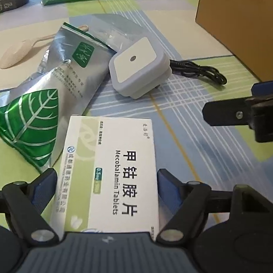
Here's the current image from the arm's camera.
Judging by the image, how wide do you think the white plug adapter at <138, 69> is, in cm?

6.3 cm.

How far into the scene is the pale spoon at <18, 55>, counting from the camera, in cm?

27.0 cm.

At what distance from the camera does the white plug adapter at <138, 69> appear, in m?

0.210 m.

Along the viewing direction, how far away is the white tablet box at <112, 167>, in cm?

14.3 cm.

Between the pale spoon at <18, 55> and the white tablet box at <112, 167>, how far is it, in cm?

21.3 cm.

